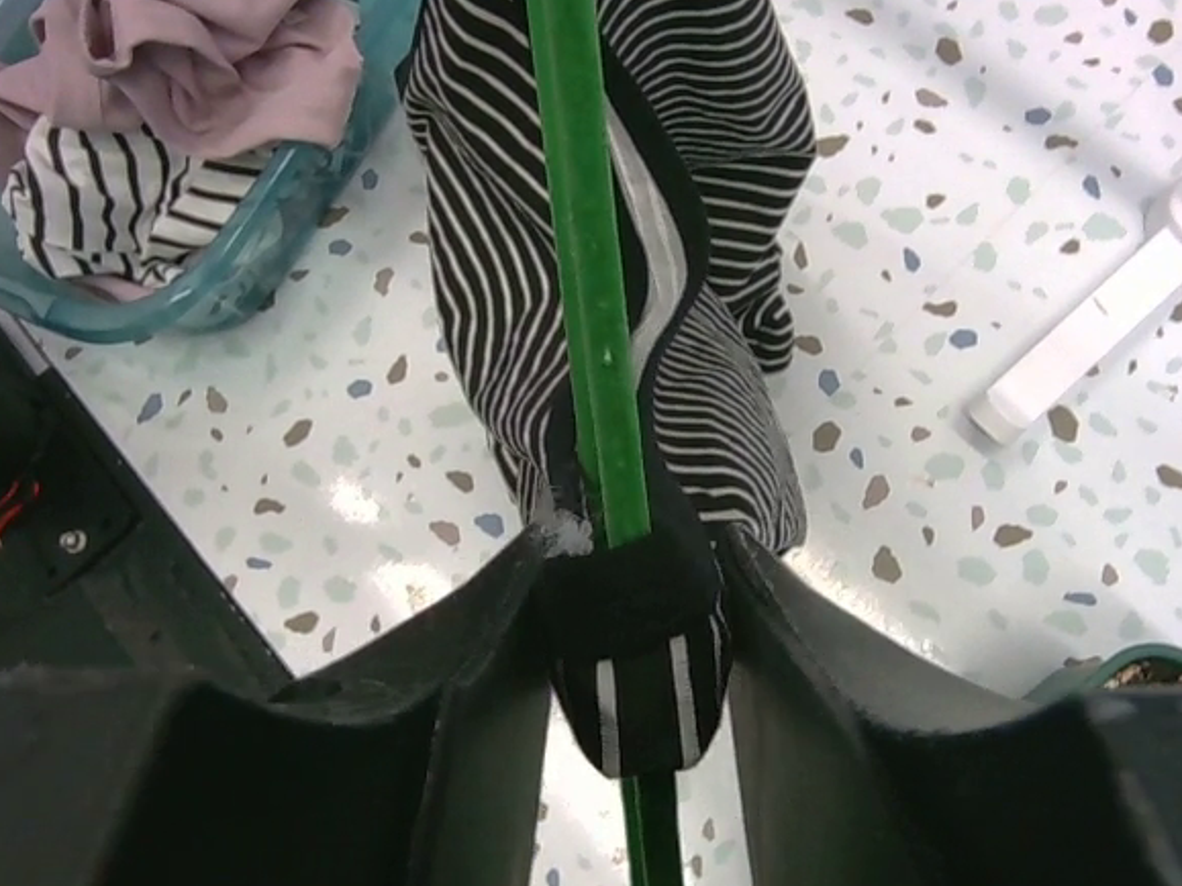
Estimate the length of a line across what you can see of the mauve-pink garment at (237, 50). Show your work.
Actual size ≈ 17.7 cm
Endpoints: (42, 47), (356, 52)
Size in the image = √((356 − 42)² + (52 − 47)²) = 314 px
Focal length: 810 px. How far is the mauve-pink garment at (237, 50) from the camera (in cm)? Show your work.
Depth = focal length × actual size / size in the image = 810 × 17.7 / 314 = 45.7 cm
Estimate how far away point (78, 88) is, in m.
0.444
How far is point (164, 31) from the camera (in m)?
0.415
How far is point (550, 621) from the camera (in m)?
0.096
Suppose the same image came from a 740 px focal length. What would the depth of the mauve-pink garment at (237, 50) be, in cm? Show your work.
Depth = focal length × actual size / size in the image = 740 × 17.7 / 314 = 41.7 cm
